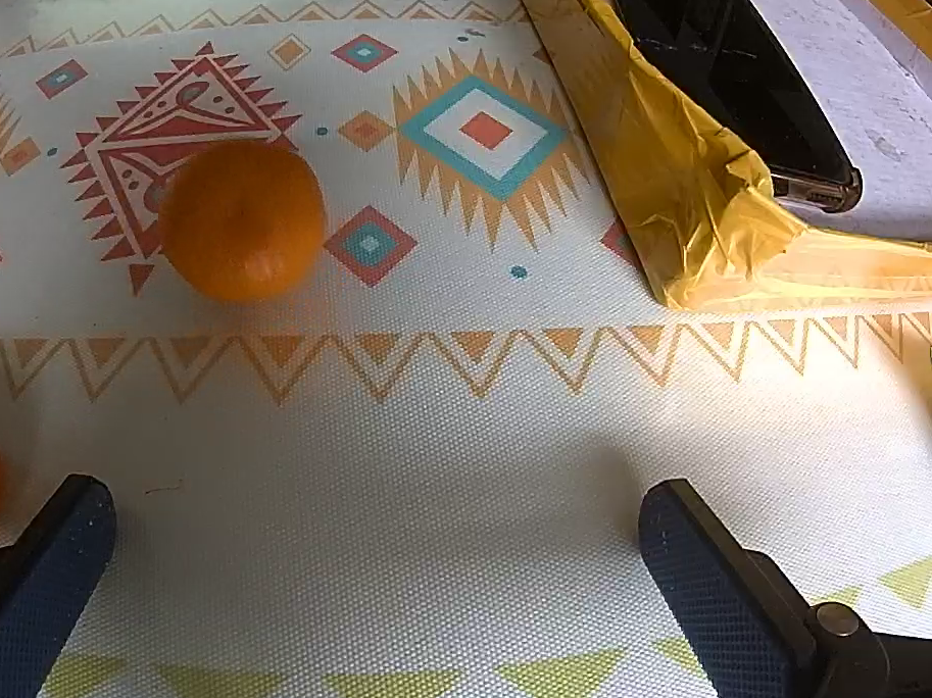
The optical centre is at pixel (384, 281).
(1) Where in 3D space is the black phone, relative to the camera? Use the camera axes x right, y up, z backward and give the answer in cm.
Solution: [12.5, 11.0, -20.6]
